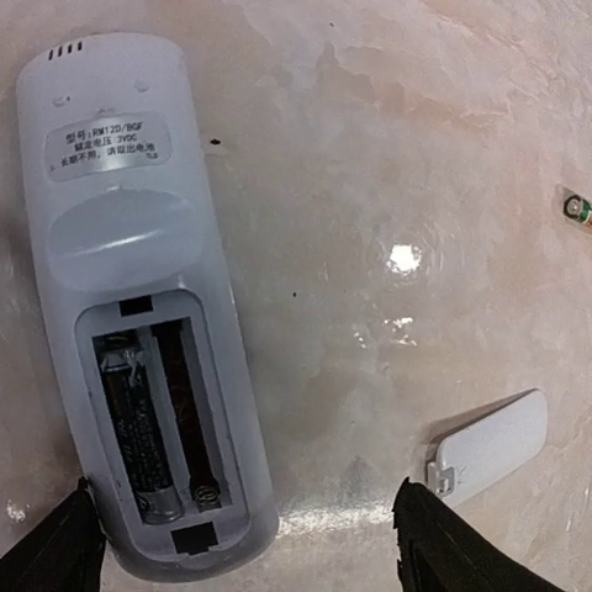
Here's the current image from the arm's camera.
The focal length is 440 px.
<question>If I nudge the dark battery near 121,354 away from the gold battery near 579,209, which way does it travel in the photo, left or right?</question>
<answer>Left</answer>
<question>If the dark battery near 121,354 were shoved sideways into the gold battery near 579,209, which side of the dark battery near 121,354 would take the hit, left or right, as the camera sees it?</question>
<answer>Right</answer>
